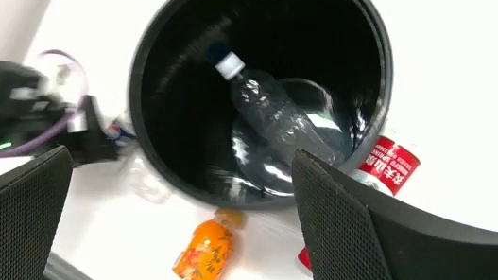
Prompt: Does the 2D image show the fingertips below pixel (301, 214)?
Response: No.

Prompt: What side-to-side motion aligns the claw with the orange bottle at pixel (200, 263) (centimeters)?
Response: 1.2 centimeters right to line up with the orange bottle at pixel (200, 263).

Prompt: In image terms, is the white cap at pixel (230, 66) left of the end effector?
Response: no

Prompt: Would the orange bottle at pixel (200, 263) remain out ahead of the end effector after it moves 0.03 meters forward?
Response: yes

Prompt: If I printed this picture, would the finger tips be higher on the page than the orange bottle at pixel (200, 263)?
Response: Yes.

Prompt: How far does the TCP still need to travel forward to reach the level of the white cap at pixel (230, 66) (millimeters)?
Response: 258 millimeters in the pointing direction.

